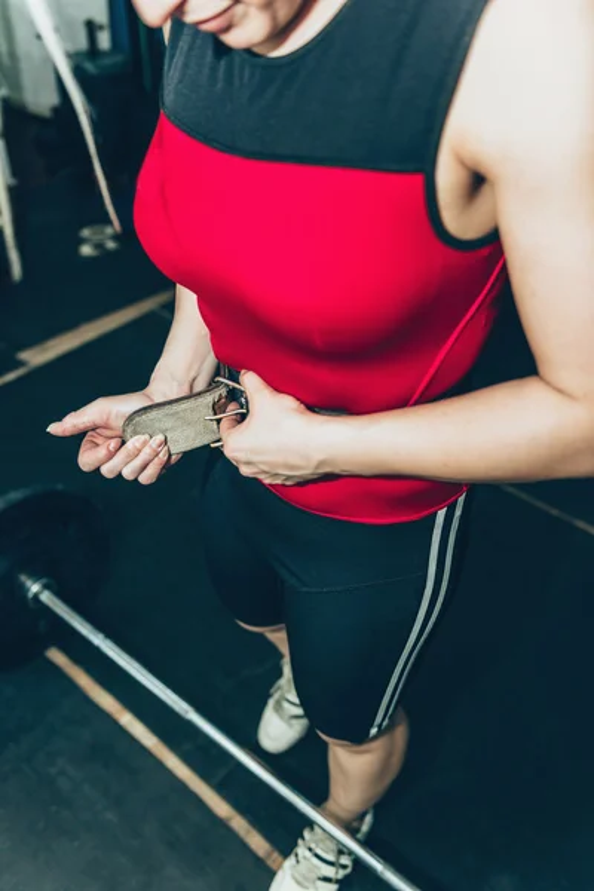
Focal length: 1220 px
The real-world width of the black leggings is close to 0.34 m.
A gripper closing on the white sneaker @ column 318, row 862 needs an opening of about 0.10 m.
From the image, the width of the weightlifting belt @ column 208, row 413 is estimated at 0.09 m.
